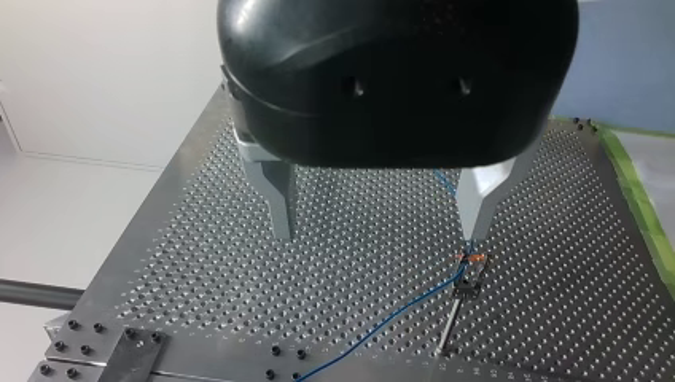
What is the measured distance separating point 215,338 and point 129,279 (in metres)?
0.154

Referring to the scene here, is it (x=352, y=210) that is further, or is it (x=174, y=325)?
(x=352, y=210)

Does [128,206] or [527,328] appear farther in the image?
[128,206]

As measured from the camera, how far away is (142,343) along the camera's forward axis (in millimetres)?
561

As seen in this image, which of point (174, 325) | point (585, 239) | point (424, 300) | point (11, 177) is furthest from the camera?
point (11, 177)

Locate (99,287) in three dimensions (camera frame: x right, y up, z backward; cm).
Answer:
(-31.2, -10.4, -62.2)

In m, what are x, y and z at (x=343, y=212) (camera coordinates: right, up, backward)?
(0.000, -0.010, -0.770)

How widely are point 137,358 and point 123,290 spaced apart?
112 mm

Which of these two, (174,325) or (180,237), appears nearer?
(174,325)

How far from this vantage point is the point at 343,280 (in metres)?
0.661

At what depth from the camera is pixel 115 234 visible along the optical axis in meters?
1.635

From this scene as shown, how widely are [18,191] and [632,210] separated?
6.316 feet

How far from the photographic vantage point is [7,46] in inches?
64.41

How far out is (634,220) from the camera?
2.657 feet

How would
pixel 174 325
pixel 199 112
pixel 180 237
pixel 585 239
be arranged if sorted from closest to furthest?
pixel 174 325, pixel 180 237, pixel 585 239, pixel 199 112

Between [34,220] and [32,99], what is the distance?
45.2 centimetres

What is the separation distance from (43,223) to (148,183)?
1.216ft

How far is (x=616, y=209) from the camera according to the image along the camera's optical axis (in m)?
0.829

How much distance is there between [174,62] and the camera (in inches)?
62.42

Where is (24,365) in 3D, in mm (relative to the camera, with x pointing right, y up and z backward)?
(-874, -437, -1327)

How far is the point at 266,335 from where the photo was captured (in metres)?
0.587

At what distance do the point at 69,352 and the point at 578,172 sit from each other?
0.861 meters

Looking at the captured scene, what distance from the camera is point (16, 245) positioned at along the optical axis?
5.164 feet
